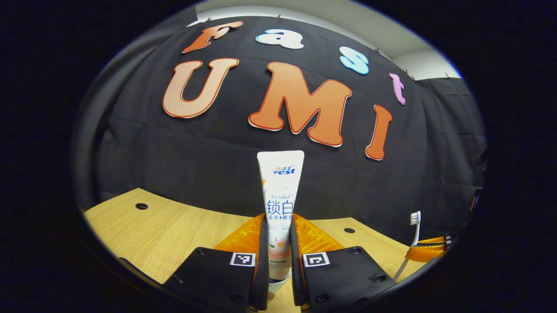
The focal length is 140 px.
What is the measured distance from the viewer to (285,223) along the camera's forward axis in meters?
0.12

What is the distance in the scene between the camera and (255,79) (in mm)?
449

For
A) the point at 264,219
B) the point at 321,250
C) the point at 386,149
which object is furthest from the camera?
the point at 386,149

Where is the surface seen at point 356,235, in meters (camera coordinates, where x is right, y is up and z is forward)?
(0.371, -0.412, 0.488)

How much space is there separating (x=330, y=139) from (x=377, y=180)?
1.419ft

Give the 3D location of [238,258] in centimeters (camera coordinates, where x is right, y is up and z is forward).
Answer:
(-2.4, -6.8, 6.1)

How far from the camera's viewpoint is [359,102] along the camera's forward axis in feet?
1.74

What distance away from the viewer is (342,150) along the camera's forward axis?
0.56 meters

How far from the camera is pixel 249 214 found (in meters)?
0.55

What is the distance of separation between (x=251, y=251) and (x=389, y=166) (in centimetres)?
88.4

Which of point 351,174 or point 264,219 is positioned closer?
point 264,219

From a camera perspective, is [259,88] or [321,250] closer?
[321,250]

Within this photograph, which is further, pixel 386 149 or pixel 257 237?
pixel 386 149

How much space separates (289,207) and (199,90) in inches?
22.46

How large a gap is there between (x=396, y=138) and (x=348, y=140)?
428 millimetres

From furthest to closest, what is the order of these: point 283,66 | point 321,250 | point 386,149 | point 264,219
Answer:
point 386,149
point 283,66
point 264,219
point 321,250

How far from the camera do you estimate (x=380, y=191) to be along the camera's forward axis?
65.5 cm

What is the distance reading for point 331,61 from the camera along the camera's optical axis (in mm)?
489

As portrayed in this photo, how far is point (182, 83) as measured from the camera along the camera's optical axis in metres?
0.40

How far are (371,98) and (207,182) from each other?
0.90 metres

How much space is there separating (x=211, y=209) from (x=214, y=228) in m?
0.13

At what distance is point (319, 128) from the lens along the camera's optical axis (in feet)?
1.69

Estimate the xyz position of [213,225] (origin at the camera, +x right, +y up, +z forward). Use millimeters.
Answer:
(-245, -286, 427)
